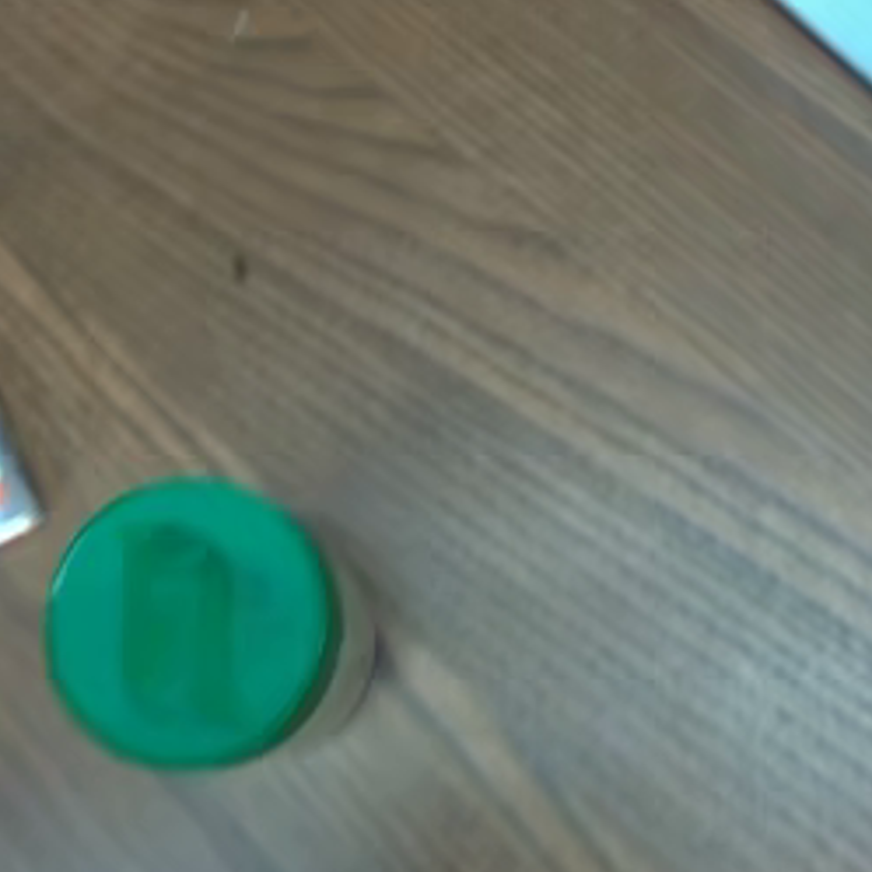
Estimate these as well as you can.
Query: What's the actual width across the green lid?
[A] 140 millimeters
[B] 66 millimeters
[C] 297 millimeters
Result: B
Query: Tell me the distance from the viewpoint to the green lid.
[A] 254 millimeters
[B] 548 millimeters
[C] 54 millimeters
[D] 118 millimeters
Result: A
